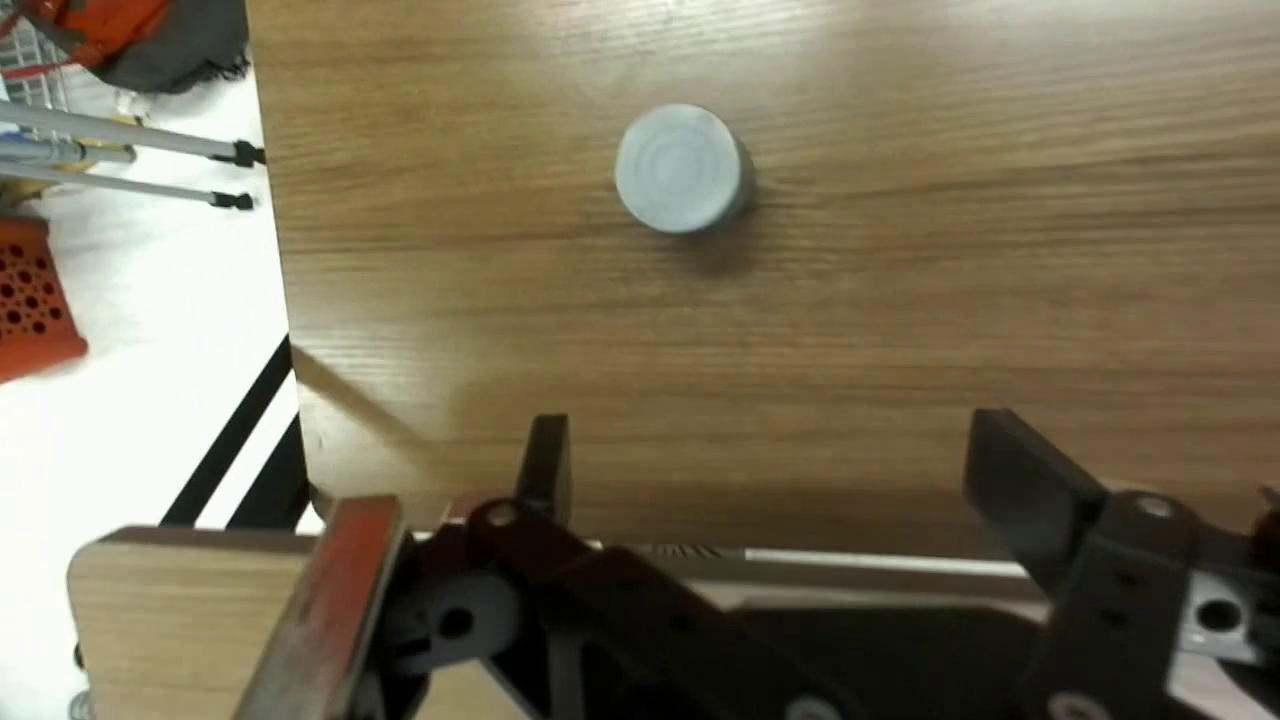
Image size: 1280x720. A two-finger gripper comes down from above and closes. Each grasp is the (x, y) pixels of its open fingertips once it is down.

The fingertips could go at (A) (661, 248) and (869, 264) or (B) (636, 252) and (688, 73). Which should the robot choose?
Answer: B

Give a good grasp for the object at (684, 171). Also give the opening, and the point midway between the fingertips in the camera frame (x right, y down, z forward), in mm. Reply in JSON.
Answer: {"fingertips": [[673, 260], [714, 83]], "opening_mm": 58, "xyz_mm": [16, -62, 242]}

